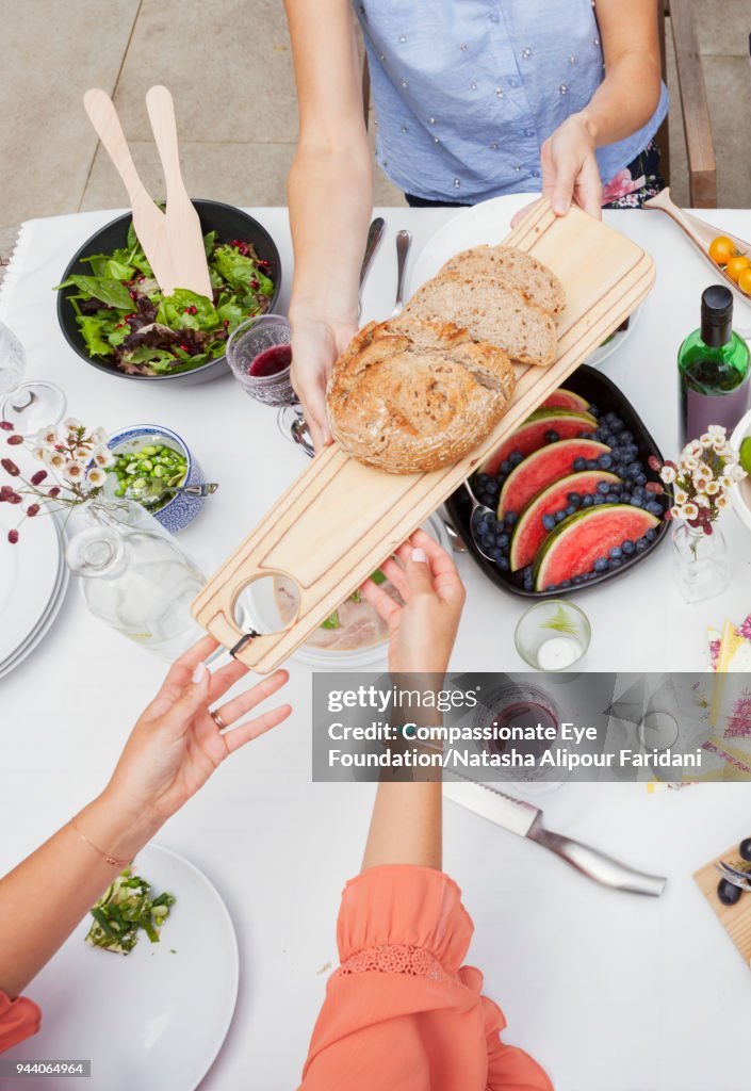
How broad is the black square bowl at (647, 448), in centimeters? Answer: 24 centimeters
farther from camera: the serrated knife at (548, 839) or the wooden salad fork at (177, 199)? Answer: The wooden salad fork lies farther out.
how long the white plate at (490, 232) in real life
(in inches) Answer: around 10 inches
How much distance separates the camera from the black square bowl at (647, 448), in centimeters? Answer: Looks like 133 centimeters.
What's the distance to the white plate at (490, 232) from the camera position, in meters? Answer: Somewhere near 1.51 meters.
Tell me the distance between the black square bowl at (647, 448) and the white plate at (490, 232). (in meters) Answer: About 0.35 meters apart.
